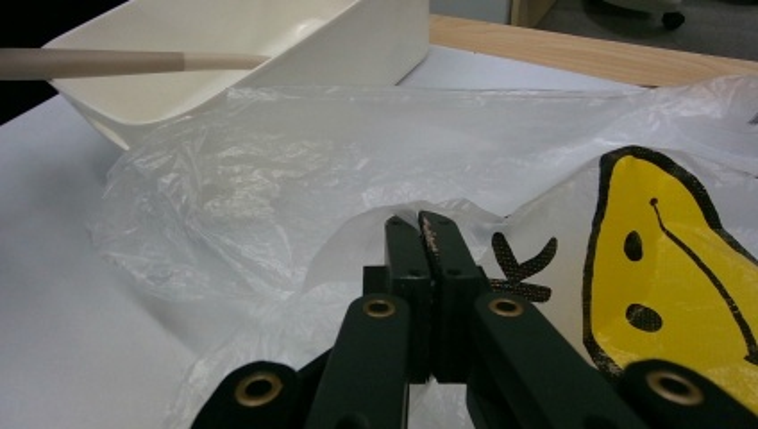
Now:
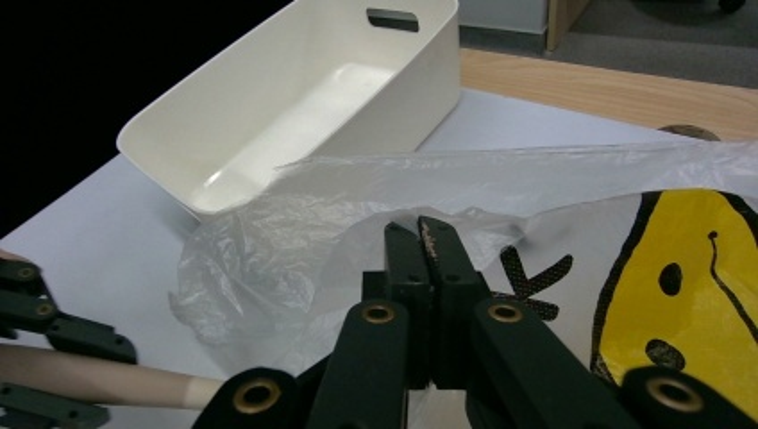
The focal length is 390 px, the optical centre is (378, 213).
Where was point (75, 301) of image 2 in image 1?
out of view
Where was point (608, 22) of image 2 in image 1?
[566, 30]
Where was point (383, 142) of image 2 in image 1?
[347, 78]
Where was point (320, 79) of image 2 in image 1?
[281, 34]
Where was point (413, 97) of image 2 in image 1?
[381, 33]
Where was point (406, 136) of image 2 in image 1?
[372, 79]
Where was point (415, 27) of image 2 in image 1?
out of view
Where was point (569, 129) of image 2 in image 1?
[539, 83]
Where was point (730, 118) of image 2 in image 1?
[691, 80]
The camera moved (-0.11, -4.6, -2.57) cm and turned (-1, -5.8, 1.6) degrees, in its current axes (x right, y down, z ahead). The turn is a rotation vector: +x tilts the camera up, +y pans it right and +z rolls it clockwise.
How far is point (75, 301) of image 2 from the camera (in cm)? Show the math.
In image 1: out of view, so can't triangulate
Depth ≈ 35.3 cm
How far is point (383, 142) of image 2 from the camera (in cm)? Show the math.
In image 1: (347, 78)
Lens distortion: small
Without the rotation = (347, 78) rotated by (1, 5.8, -1.6) degrees = (383, 71)
Shift in y = 71 - 142 = -71 px
Pixels from centre = 71 - 213 = -142 px
Depth = (focal length × move down - pixels from centre × move ahead) / shift = (390 × (-4.6) - (-142) × (-2.57)) / (-71) = (-1794 - 364.94) / (-71) = -2158.94 / (-71) = 30.4 cm
